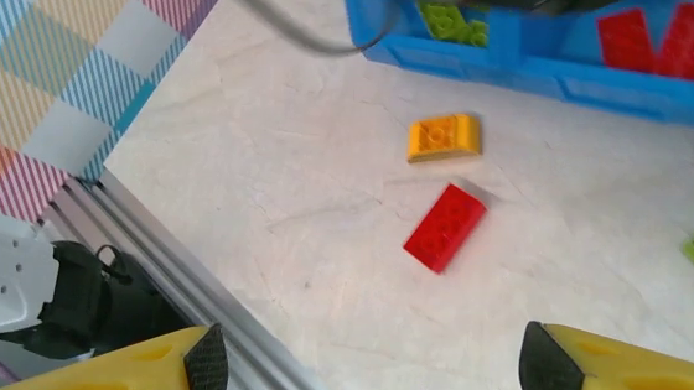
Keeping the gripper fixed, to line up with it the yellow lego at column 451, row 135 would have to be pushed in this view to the left.
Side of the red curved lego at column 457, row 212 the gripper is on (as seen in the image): left
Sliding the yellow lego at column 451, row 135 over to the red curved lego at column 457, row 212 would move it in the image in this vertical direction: down.
